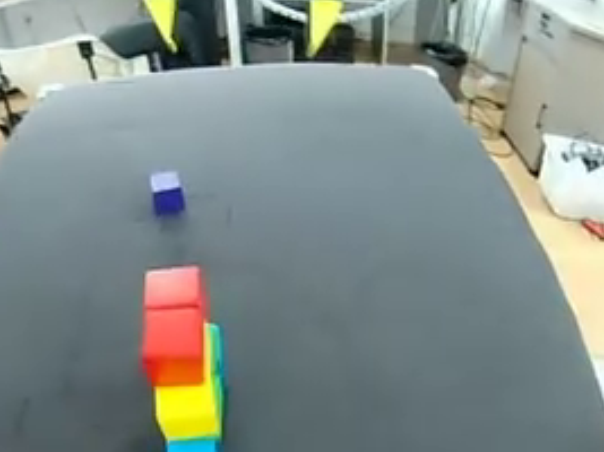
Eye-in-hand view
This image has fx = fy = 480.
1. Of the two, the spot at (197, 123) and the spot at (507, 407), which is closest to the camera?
The spot at (507, 407).
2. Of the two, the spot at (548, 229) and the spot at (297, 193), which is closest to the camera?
The spot at (297, 193).
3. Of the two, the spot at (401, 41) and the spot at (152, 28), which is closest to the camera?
The spot at (152, 28).
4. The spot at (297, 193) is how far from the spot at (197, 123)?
About 8.3 inches.
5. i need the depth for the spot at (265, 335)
About 14.8 inches.
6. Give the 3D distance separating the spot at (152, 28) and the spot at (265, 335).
About 62.3 inches.
